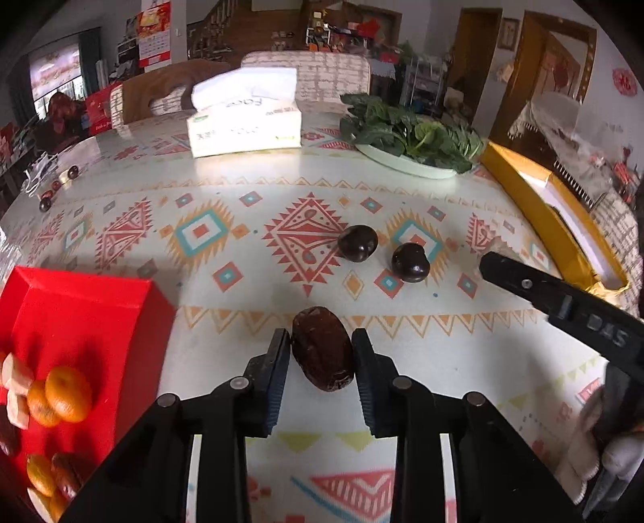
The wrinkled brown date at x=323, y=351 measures 2.7 centimetres across.
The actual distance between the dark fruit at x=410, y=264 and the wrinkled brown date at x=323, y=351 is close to 9.1 centimetres.
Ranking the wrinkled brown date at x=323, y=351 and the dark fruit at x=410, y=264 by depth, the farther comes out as the dark fruit.
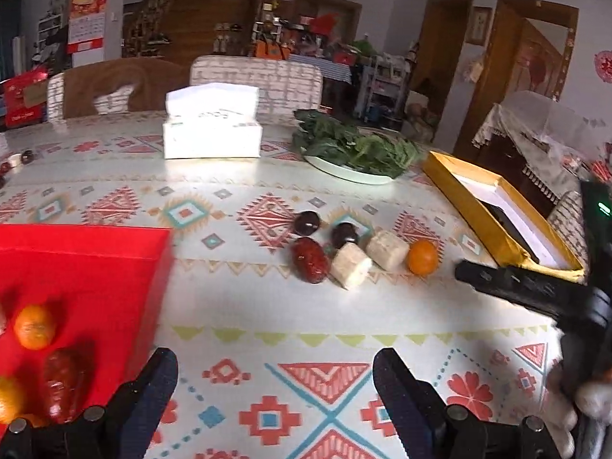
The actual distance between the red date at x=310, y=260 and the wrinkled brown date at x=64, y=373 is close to 19.7 centimetres.
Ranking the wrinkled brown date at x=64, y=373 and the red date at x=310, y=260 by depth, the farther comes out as the red date.
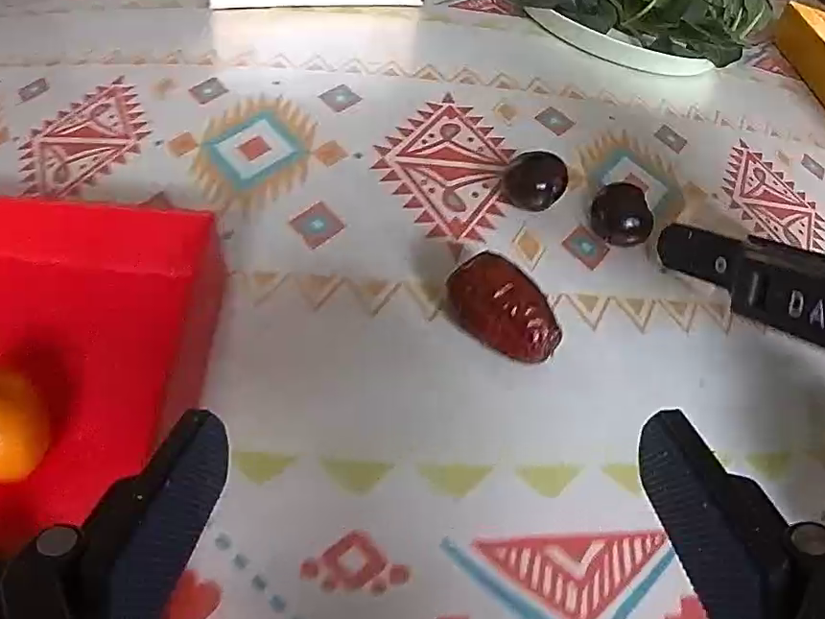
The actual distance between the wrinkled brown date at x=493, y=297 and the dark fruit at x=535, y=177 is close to 6.9 centimetres.
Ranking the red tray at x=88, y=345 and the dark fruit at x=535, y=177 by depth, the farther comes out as the dark fruit.
